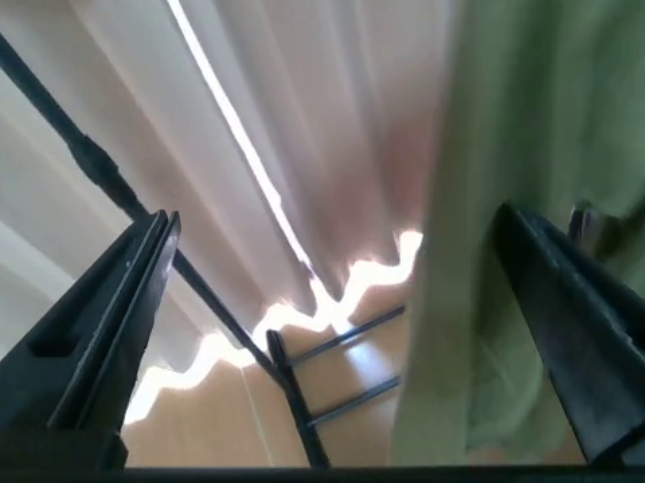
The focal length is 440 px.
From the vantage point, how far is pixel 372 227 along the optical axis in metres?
1.064

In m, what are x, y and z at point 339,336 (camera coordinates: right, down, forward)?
(0.039, 0.248, 1.140)

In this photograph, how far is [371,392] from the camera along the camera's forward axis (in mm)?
1040

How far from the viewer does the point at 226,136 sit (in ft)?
2.234

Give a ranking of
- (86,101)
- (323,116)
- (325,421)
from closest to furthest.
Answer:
(86,101) → (323,116) → (325,421)

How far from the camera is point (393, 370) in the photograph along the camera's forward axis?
41.88 inches

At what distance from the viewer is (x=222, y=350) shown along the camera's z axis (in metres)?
1.189

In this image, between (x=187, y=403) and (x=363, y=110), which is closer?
(x=363, y=110)

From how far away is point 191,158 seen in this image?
0.737m

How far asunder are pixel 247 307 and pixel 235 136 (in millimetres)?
540

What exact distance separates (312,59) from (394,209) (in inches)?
18.03

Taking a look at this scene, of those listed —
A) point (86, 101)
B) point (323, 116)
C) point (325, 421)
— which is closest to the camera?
point (86, 101)

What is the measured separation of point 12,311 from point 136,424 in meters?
0.494

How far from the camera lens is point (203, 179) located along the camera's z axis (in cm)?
77.7

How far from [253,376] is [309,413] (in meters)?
0.186

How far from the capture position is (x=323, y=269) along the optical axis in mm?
1038

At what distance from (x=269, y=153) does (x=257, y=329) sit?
0.595m

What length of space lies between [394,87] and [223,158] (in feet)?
1.117

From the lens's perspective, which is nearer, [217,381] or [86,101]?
[86,101]

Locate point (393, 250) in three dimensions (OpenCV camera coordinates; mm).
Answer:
(175, 24, 1127)

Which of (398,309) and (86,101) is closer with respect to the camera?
(86,101)

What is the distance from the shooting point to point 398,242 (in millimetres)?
1123

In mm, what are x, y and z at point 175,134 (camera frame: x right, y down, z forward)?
(-241, -173, 697)
